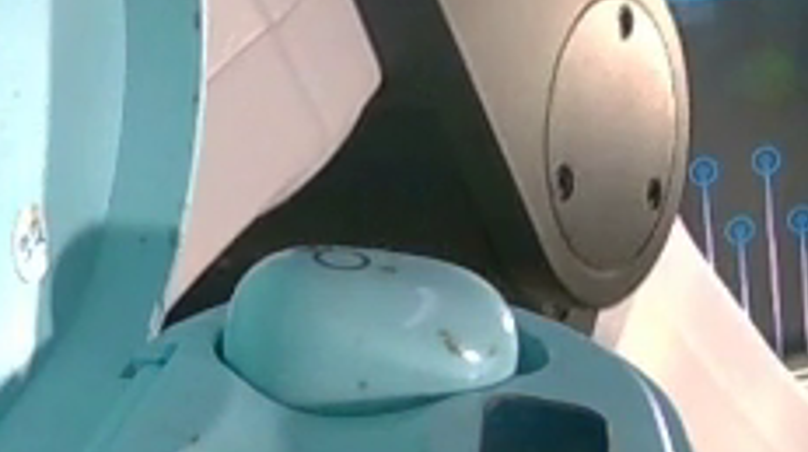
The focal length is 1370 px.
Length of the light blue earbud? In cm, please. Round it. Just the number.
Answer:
2
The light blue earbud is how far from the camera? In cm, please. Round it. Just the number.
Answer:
9
